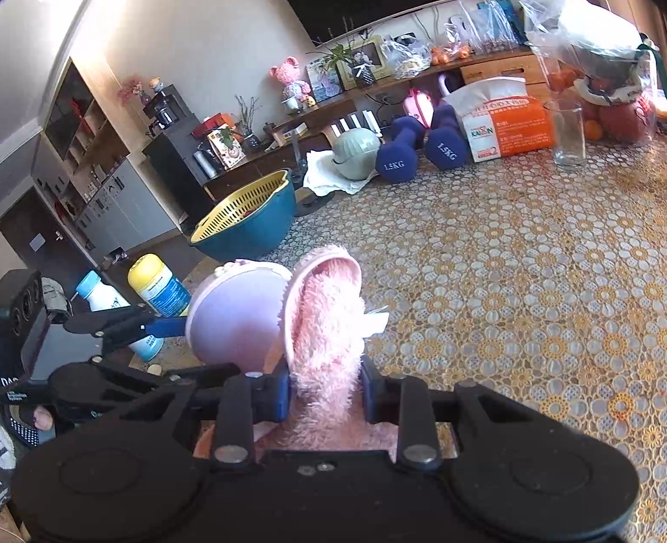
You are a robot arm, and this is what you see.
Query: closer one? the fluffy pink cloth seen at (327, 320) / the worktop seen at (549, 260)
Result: fluffy pink cloth
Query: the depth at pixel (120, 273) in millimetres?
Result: 3219
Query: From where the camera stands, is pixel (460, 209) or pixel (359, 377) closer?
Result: pixel (359, 377)
